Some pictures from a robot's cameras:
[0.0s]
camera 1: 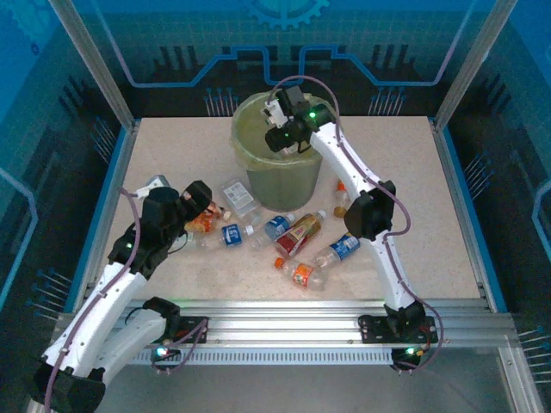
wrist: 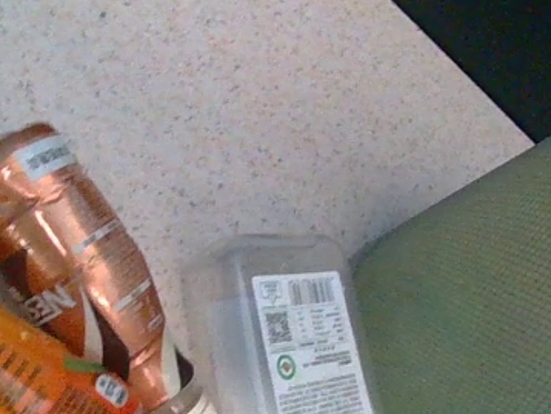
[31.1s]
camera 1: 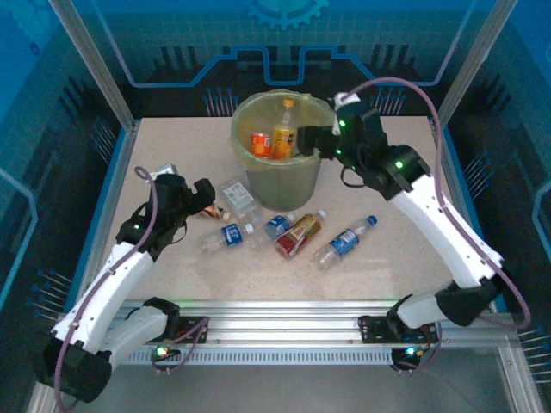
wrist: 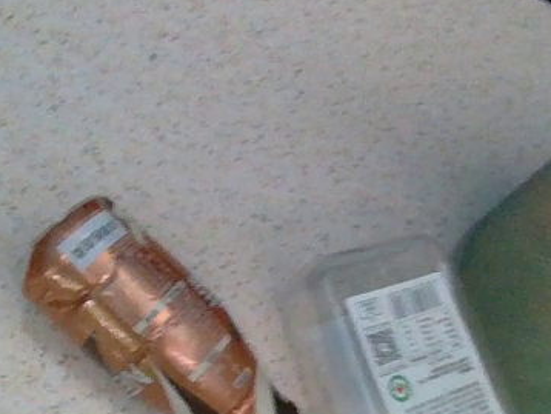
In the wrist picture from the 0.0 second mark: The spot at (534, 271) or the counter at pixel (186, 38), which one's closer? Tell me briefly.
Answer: Closer: the spot at (534, 271)
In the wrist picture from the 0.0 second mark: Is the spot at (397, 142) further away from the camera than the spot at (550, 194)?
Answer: yes
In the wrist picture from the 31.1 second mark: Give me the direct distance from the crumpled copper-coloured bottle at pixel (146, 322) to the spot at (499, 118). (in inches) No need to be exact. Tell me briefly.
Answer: Approximately 13 inches.
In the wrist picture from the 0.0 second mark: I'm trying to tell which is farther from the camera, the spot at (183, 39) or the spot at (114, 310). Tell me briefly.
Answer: The spot at (183, 39) lies farther out.
